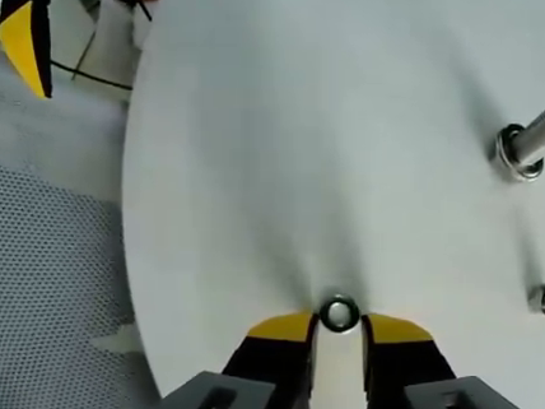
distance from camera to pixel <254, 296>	5.2 inches
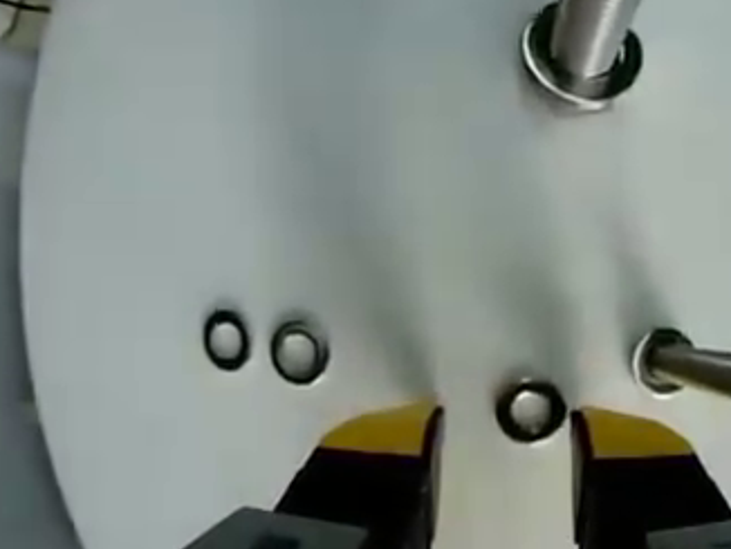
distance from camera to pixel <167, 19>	6.9 inches
